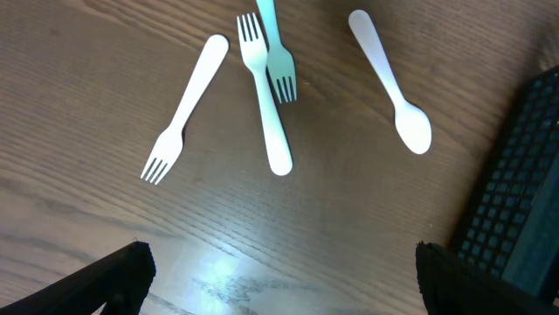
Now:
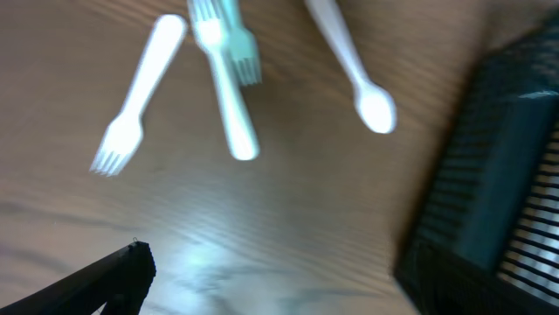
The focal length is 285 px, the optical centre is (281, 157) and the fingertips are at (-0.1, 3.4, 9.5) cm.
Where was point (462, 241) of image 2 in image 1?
[507, 272]
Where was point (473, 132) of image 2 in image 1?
[518, 157]
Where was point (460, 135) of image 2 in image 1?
[503, 159]
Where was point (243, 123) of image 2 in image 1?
[279, 139]
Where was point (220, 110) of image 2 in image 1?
[260, 125]
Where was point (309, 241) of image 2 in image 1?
[341, 259]
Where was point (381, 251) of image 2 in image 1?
[414, 275]
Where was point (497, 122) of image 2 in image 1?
[546, 148]
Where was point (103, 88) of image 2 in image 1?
[153, 103]
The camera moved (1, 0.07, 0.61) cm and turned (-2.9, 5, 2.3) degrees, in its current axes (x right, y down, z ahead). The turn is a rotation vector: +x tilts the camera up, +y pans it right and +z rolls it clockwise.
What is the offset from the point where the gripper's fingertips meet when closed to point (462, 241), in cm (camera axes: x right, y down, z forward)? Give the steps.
Same point in image 1: (507, 272)
Lens distortion: small
Without the rotation = (507, 272) rotated by (2.9, -5, -2.3) degrees = (469, 241)
Disparity in x = 469 - 462 = 7 px, too small to triangulate
Estimated depth ≈ 22.5 cm
Right of the camera ≈ 14.5 cm
Down from the camera ≈ 6.7 cm
Offset = (right, down, depth) - fingertips = (14.5, 6.7, 22.5) - (-0.1, 3.4, 9.5) = (14.6, 3.3, 13.0) cm
Between the fingers? no
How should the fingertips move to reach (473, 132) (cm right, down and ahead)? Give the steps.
Same point in image 1: (518, 157)
Lens distortion: small
Without the rotation = (518, 157) rotated by (2.9, -5, -2.3) degrees = (479, 135)
Disparity in x = 479 - 473 = 6 px, too small to triangulate
Estimated depth ≈ 26.1 cm
Right of the camera ≈ 17.8 cm
Down from the camera ≈ -2.3 cm
Offset = (right, down, depth) - fingertips = (17.8, -2.3, 26.1) - (-0.1, 3.4, 9.5) = (17.9, -5.7, 16.6) cm
Between the fingers? no
